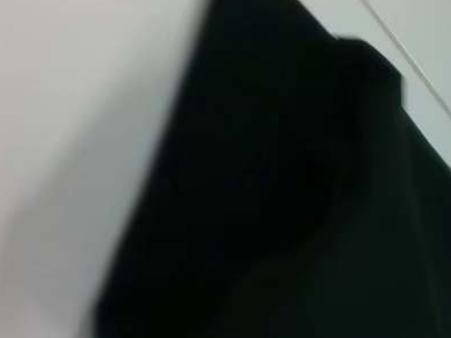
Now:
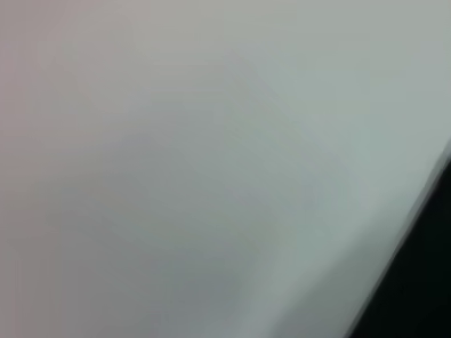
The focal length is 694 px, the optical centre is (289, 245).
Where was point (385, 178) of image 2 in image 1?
[142, 7]
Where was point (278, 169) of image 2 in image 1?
out of view
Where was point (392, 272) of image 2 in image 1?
[184, 108]
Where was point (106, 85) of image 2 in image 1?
out of view
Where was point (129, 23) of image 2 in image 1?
out of view
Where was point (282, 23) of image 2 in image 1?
out of view
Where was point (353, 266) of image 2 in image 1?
[125, 118]
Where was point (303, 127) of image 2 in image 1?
out of view
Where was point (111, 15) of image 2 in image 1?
out of view
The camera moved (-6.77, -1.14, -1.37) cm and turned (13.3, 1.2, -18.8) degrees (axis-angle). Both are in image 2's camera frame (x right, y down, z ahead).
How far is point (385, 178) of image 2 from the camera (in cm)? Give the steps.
Match in image 1: (142, 7)
Lens distortion: small
Corrected for the turn = (142, 7) rotated by (-13.3, -1.2, 18.8) degrees = (191, 139)
Shift in x = 191 - 385 = -194 px
Pixels from centre = 191 - 289 = -98 px
Depth = (focal length · move right - pixels from centre · move ahead) / shift = (694 · (-6.77) - (-98) · (-1.37)) / (-194) = (-4698.38 - 134.26) / (-194) = -4832.64 / (-194) = 24.9 cm
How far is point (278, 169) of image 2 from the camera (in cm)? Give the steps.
Match in image 1: out of view, so can't triangulate
Depth by eye ≈ 19.7 cm
